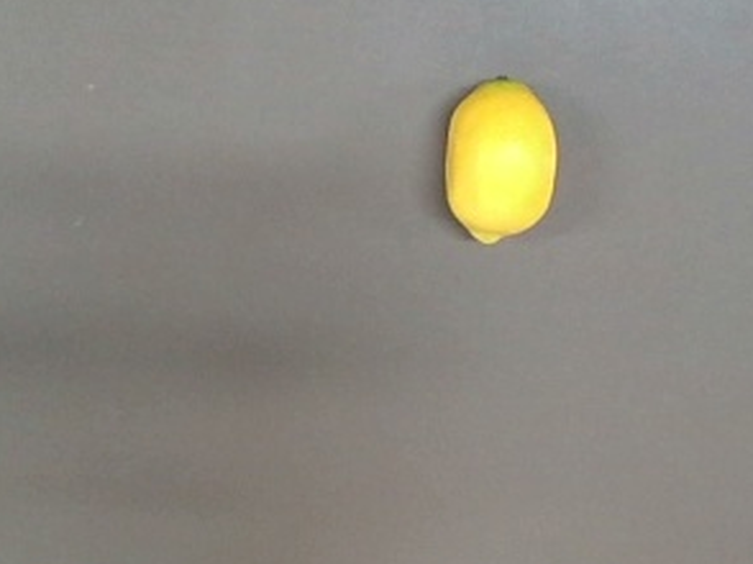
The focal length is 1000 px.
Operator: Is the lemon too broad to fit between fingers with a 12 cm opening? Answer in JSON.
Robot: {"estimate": false}
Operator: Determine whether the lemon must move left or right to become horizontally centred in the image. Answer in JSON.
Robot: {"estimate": "left"}
